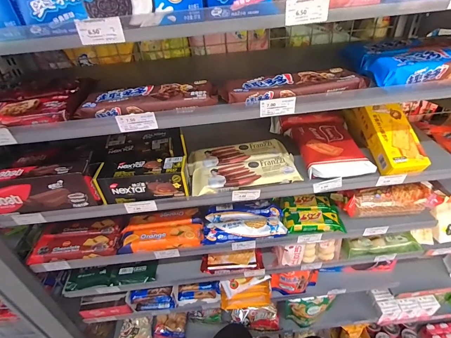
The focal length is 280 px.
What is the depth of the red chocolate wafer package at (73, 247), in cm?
62.0
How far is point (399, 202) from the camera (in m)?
0.60
